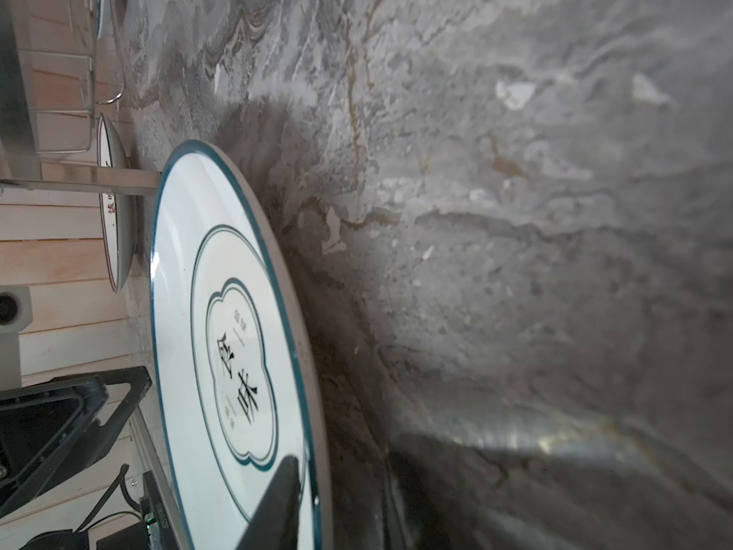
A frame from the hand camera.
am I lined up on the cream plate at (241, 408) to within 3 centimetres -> No.
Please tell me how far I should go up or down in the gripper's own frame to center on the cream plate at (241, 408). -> Down 1.5 inches.
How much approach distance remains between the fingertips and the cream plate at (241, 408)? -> Roughly 2.3 inches.
